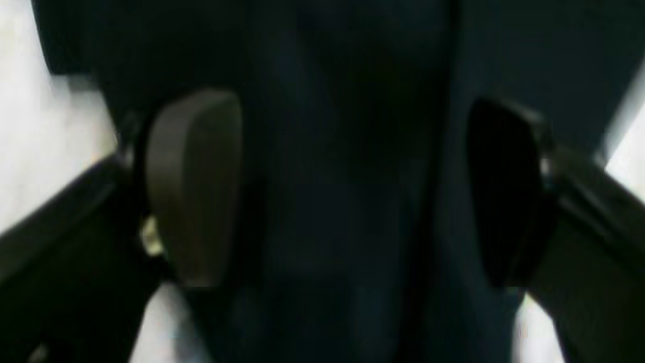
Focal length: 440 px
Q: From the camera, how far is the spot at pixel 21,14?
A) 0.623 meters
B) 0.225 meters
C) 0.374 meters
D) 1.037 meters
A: B
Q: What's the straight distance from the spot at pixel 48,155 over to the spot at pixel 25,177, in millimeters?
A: 15 millimeters
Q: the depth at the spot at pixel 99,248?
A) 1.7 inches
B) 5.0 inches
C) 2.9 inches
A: C
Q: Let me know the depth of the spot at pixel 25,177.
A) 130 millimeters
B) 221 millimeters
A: B
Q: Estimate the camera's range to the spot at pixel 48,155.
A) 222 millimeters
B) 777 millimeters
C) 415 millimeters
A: A
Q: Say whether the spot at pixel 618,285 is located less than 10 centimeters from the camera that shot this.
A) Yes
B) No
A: A
